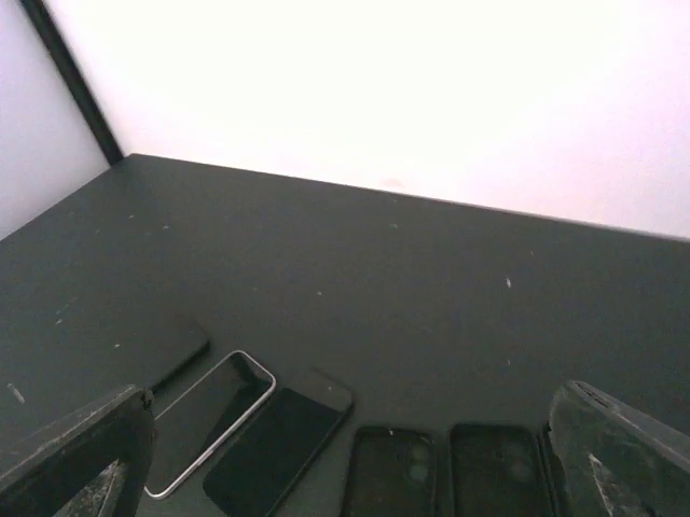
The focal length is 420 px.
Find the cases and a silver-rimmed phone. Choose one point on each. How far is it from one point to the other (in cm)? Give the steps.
Cases: pixel (390, 469), depth ≈ 36.1 cm
Silver-rimmed phone: pixel (210, 420), depth ≈ 40.6 cm
Offset across the image ≈ 17.0 cm
Depth offset = 40.6 − 36.1 = 4.5 cm
Distance = √(offset across the image² + depth offset²) = √(17.0² + 4.5²) = 17.6 cm
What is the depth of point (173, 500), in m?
0.362
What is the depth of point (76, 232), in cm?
69.6
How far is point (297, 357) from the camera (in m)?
0.457
